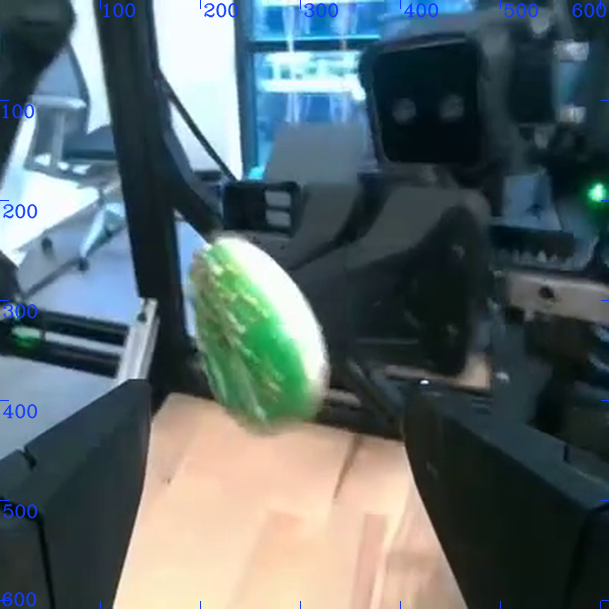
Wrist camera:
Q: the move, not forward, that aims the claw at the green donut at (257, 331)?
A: 0.4 cm to the left / 0.9 cm up
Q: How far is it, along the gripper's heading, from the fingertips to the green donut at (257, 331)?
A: 1.5 cm
